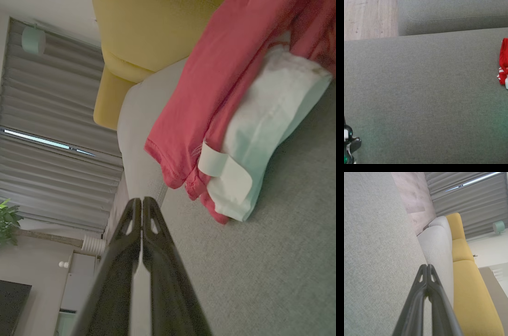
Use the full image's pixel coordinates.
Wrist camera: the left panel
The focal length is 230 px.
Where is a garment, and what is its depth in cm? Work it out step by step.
Position in the image: (252, 108)
Endpoints: (213, 200), (300, 57)
Apparent size = sqrt((300 - 213)^2 + (200 - 57)^2) = 167 px
Actual size ≈ 11.7 cm
Depth = focal length * actual size / apparent size = 230 * 11.7 / 167 = 16.1 cm
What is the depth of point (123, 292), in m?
0.064
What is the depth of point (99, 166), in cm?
381.7
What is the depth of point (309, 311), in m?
0.130
